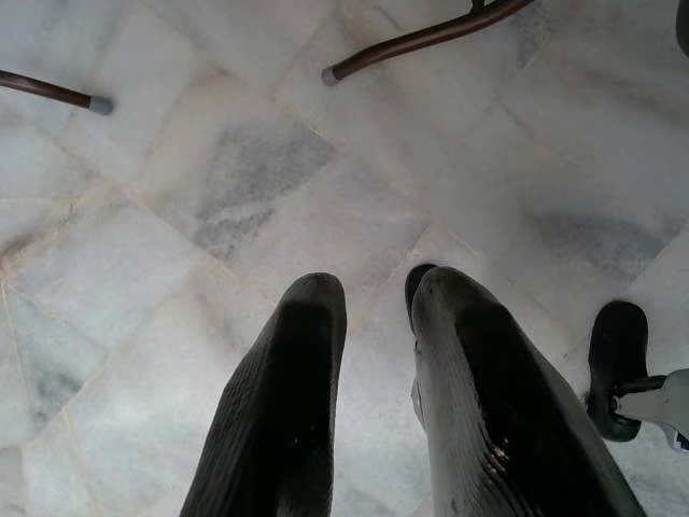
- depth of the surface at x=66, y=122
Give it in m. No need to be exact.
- about 0.71 m
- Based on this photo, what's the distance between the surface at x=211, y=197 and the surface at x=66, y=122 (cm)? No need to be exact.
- about 27 cm
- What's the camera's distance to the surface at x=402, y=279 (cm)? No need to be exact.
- about 65 cm
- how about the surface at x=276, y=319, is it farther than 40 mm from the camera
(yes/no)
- yes
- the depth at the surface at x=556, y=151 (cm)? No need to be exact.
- about 64 cm
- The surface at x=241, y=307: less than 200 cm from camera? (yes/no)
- yes
